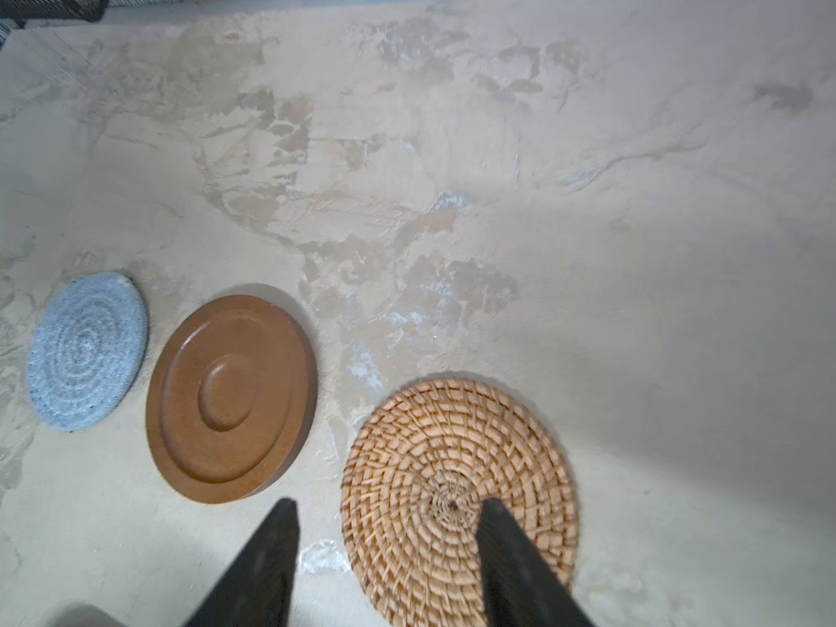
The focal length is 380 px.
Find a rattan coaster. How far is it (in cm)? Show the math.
Location: (453, 445)
Endpoints: (361, 585), (549, 436)
Span in pixels = √((549 − 361)² + (585 − 436)²) = 240 px
Physical span ≈ 10.7 cm
Distance from the camera = focal length × physical span / span in pixels = 380 × 10.7 / 240 = 16.9 cm
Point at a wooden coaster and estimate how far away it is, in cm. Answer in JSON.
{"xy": [230, 405], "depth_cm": 22.0}
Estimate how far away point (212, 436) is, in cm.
21.6
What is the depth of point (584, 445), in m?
0.17
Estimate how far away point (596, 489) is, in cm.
16.2
